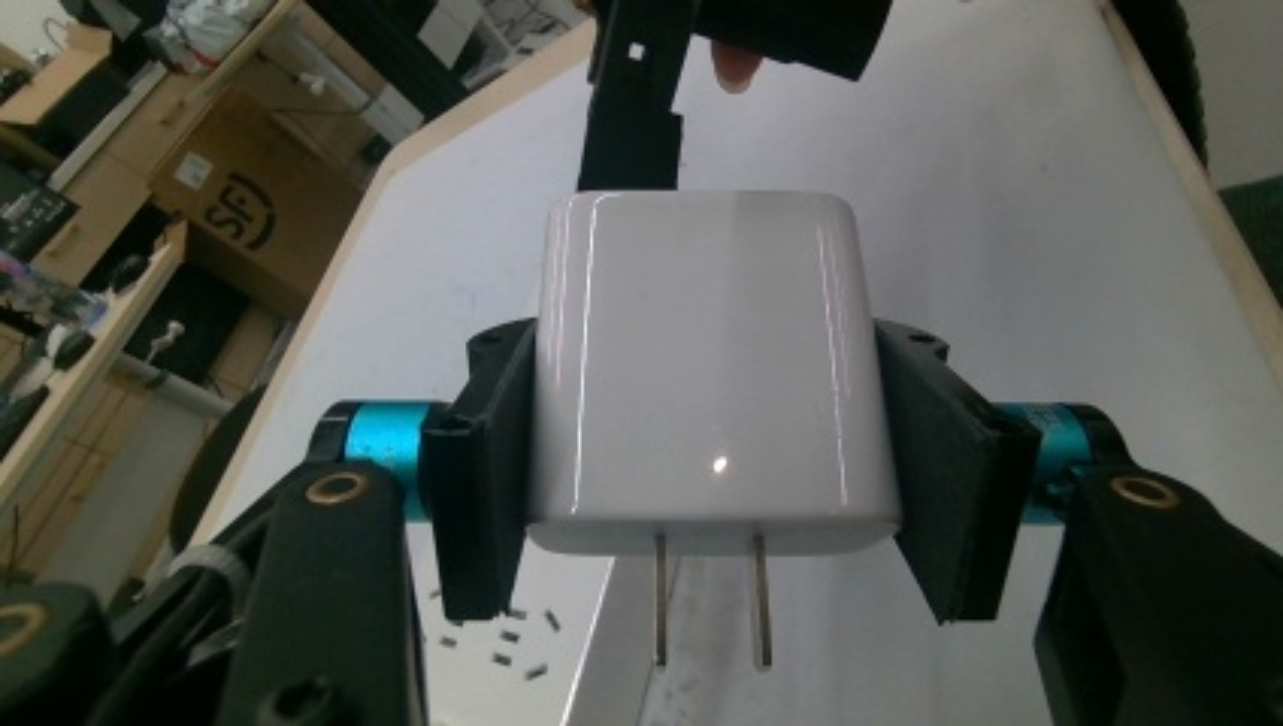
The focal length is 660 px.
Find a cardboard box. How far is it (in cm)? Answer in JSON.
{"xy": [264, 201], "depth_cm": 226.3}
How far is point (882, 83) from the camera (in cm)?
27.2
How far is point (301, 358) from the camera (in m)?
0.479
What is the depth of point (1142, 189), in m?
0.184
